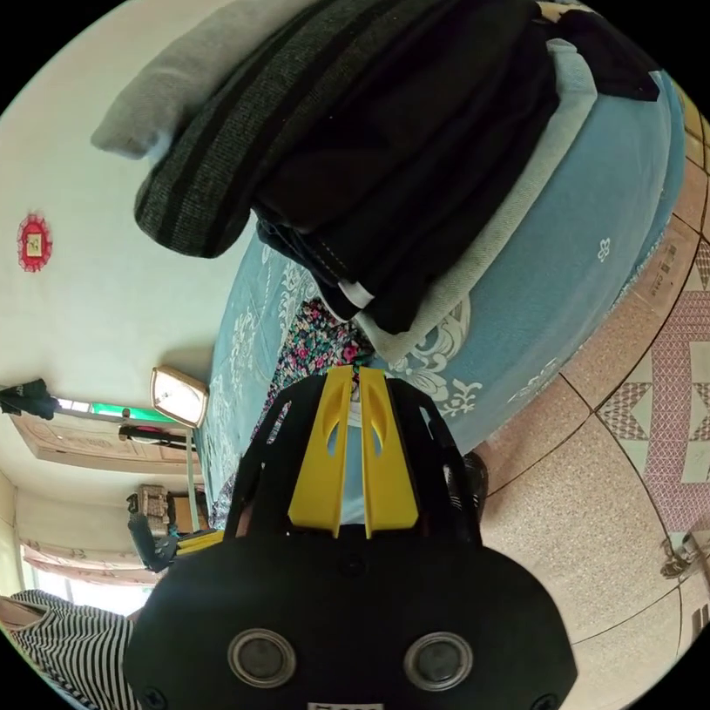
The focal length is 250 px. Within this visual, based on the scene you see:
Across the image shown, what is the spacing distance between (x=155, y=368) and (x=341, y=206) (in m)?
1.762

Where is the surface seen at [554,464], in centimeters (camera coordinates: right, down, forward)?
(62.5, 32.4, 55.9)

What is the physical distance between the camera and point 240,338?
0.897m

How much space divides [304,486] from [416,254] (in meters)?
0.183

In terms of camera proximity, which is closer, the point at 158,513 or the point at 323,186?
the point at 323,186

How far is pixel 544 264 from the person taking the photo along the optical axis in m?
0.178

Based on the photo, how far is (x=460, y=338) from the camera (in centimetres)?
22.9

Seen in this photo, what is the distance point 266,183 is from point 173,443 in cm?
230.6

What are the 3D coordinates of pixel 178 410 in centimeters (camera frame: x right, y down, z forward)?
(-134.1, 39.3, 153.4)

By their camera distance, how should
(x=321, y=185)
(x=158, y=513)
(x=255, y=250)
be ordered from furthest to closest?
(x=158, y=513), (x=255, y=250), (x=321, y=185)

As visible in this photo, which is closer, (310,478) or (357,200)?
(310,478)

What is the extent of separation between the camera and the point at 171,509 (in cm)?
220.2

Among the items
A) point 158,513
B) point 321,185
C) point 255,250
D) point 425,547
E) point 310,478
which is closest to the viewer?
point 425,547

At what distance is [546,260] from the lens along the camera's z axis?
17.6 cm

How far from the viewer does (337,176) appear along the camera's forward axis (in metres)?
0.133

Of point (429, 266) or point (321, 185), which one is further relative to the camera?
point (429, 266)

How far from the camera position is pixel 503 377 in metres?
0.247

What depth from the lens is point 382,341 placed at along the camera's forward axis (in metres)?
0.228

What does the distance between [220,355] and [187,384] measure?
49.1 centimetres

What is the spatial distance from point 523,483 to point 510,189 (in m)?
0.837

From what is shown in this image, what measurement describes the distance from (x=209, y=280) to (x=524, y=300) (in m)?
1.388

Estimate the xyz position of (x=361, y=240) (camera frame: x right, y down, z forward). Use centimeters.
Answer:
(0.4, -8.2, 16.6)

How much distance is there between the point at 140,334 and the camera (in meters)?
1.147
